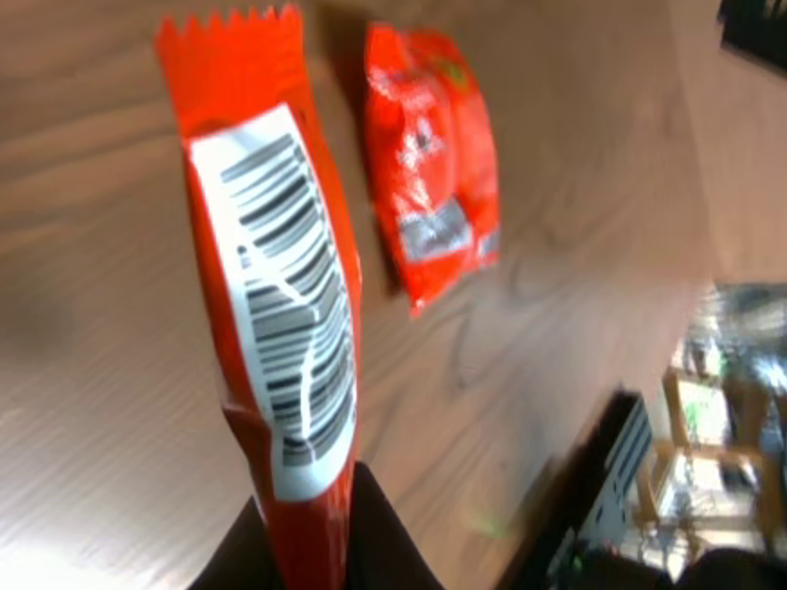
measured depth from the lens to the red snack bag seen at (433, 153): 330 millimeters
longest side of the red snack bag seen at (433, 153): 151 millimeters
